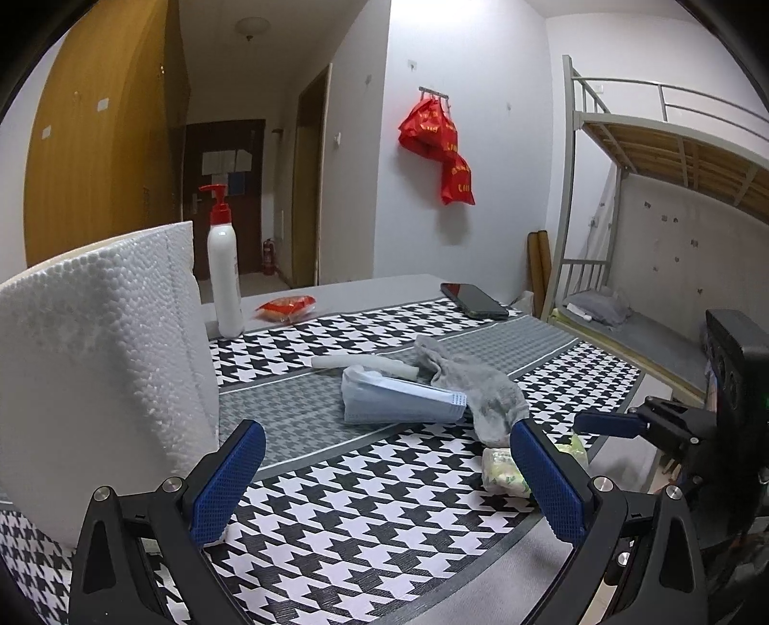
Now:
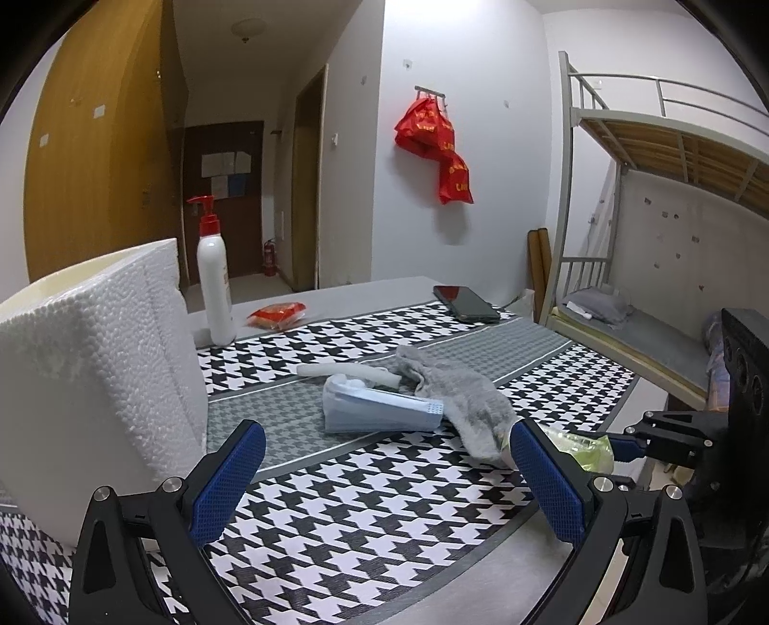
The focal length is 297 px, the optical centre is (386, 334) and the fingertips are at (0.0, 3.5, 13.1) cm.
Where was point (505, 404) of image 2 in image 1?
[518, 394]
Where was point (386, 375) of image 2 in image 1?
[403, 367]
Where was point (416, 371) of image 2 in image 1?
[435, 362]
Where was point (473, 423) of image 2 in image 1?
[485, 413]
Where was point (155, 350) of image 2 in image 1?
[174, 330]
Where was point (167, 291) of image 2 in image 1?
[184, 272]
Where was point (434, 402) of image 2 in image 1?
[457, 393]
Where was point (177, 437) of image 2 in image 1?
[195, 426]
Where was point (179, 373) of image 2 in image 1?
[195, 359]
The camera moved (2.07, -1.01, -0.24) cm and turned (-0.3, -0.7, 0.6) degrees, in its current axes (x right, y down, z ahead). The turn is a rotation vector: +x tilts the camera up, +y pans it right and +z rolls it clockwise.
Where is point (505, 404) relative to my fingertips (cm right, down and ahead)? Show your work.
In image 1: (518, 394)
Lens distortion: too large to triangulate
Depth ≈ 23.0 cm
Right of the camera ≈ 9.9 cm
Down from the camera ≈ 5.8 cm
Offset = (right, down, depth) - fingertips = (9.9, 5.8, 23.0) - (0.0, 3.5, 13.1) = (9.9, 2.3, 9.9) cm
Would closing now pinch that exact spot? no
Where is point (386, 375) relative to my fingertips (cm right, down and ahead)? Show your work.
In image 1: (403, 367)
Lens distortion: small
With the camera's turn undone = (403, 367) rotated by (0.3, 0.7, -0.6) degrees = (407, 365)
Disparity in x = 407 - 386 = 21 px
Pixels from centre = 407 - 386 = 21 px
Depth = (focal length × move right - pixels from centre × move ahead) / disparity = (297 × 2.07 - 21 × (-0.24)) / 21 = (614.79 - (-5.04)) / 21 = 619.83 / 21 = 29.5 cm
Right of the camera = (x - centre x) × depth / focal length = (386 - 386) × 29.5 / 297 = 0.0 cm
Down from the camera = (y - centre y) × depth / focal length = (375 - 334) × 29.5 / 297 = 4.1 cm
Offset = (right, down, depth) - fingertips = (0.0, 4.1, 29.5) - (0.0, 3.5, 13.1) = (0.0, 0.6, 16.4) cm
Would closing now pinch that exact spot? no
